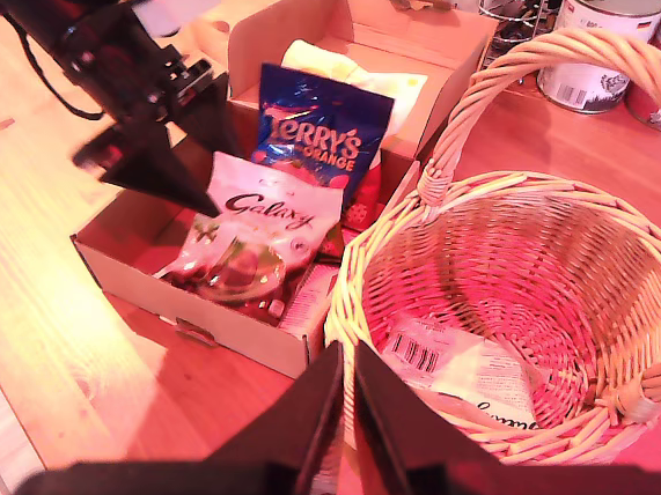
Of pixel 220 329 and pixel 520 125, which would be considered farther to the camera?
pixel 520 125

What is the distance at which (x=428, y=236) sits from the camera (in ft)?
1.134

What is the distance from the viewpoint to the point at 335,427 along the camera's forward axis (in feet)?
0.344

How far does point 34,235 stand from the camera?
0.475 m

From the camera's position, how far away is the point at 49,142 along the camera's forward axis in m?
0.559

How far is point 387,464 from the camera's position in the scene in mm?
84

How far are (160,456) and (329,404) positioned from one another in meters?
0.296

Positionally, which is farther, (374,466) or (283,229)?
(283,229)

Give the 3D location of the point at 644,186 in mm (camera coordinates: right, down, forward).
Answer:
(307, -60, 511)

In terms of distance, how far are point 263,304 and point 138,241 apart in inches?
5.09

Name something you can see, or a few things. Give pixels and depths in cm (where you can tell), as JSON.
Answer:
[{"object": "cardboard box", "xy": [137, 267]}, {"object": "white Galaxy bag", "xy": [269, 214], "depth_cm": 41.9}, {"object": "red pouch", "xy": [350, 214], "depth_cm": 44.5}, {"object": "woven basket", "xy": [518, 198], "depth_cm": 33.3}, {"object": "yellow pack", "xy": [355, 76], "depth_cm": 42.9}]

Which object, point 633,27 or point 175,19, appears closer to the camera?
point 175,19

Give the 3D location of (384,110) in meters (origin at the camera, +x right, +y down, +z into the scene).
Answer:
(0.041, -0.104, 0.398)

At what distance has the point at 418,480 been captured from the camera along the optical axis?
0.219 ft

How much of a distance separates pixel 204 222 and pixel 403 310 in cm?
17.3

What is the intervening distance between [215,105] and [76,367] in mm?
228

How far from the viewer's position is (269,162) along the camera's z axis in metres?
0.437

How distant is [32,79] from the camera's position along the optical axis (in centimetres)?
63.6
